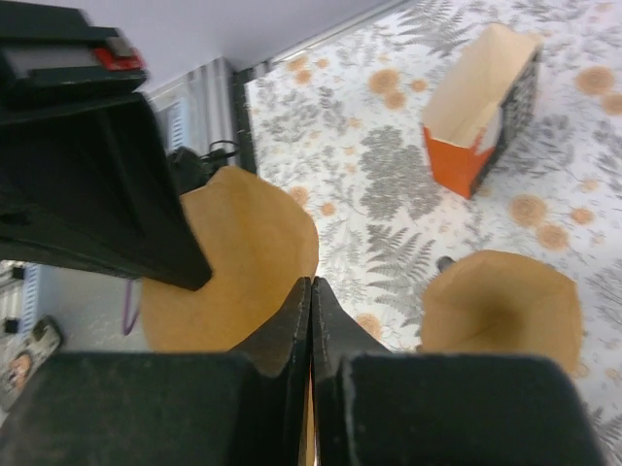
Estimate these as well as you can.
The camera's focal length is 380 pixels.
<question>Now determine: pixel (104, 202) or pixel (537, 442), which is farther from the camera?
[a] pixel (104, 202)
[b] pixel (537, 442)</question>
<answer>a</answer>
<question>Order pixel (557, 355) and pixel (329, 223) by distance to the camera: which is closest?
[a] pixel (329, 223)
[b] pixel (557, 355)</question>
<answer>b</answer>
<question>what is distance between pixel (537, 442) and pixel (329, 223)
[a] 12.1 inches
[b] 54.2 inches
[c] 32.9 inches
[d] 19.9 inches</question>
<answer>d</answer>
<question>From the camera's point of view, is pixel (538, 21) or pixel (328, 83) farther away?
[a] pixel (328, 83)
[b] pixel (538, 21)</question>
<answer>a</answer>
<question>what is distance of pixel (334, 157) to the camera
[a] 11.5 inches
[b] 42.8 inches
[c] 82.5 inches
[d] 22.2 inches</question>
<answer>d</answer>
